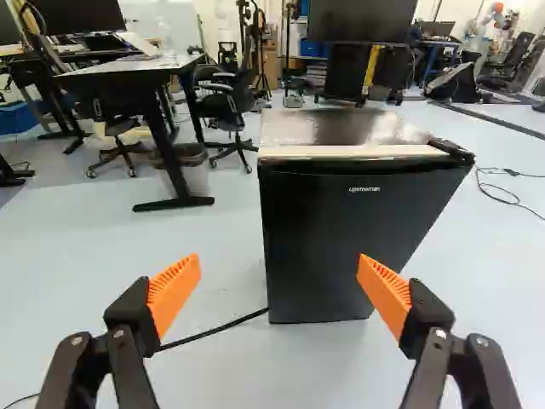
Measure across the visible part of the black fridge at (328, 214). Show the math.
Actual size ≈ 45.5 cm
Edges: (262, 217), (441, 211)
Size in pixels = √((441 - 262)² + (217 - 211)²) = 179 px
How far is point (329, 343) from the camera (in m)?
0.852
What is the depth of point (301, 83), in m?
4.316
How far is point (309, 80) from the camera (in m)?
4.406
